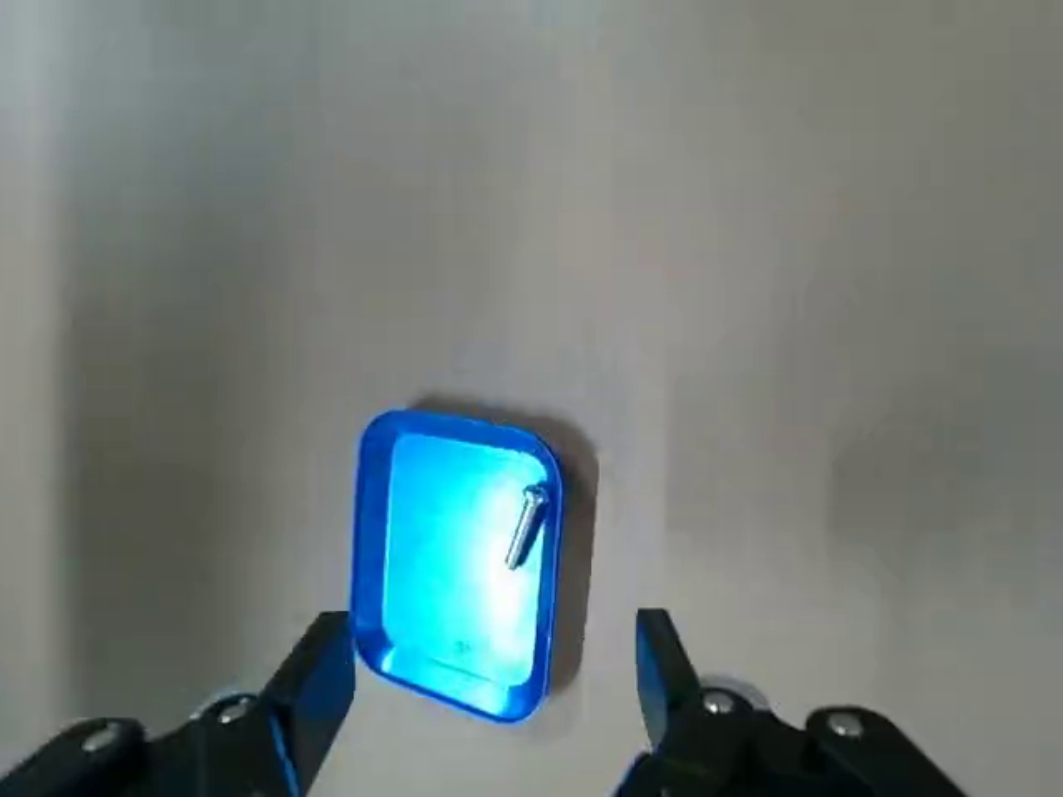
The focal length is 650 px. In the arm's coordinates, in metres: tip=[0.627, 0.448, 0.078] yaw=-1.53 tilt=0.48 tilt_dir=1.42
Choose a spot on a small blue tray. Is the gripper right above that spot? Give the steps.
Small blue tray: at (435, 565)
Where the gripper would land: (610, 551)
Offset right in the image ≈ -0.070 m
Offset up in the image ≈ -0.012 m
Image right, in the arm's axes = (cos(yaw), sin(yaw)) = (cos(-1.53), sin(-1.53)) = (0.041, -0.999)
Image up, in the arm's axes = (-sin(yaw), cos(yaw)) = (0.999, 0.041)
Move = offset right × image right + offset up × image up = -0.070 × (0.041, -0.999) + (-0.012) × (0.999, 0.041) = (-0.015, 0.069) m
Target = tip + move = (0.627, 0.448) + (-0.015, 0.069) = (0.612, 0.517) m
Distance to move = √((-0.015)² + 0.069²) = 0.071 m
Lined up (within 0.02 m)? 0.071 ≥ 0.02, so no
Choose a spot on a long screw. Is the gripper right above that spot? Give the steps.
Long screw: at (527, 527)
Where the gripper would land: (610, 551)
Offset right in the image ≈ -0.028 m
Offset up in the image ≈ 0.008 m
Image right, in the arm's axes = (cos(yaw), sin(yaw)) = (cos(-1.53), sin(-1.53)) = (0.041, -0.999)
Image up, in the arm's axes = (-sin(yaw), cos(yaw)) = (0.999, 0.041)
Move = offset right × image right + offset up × image up = -0.028 × (0.041, -0.999) + 0.008 × (0.999, 0.041) = (0.007, 0.028) m
Target = tip + move = (0.627, 0.448) + (0.007, 0.028) = (0.634, 0.476) m
Distance to move = √(0.007² + 0.028²) = 0.029 m
Lined up (within 0.02 m)? 0.029 ≥ 0.02, so no
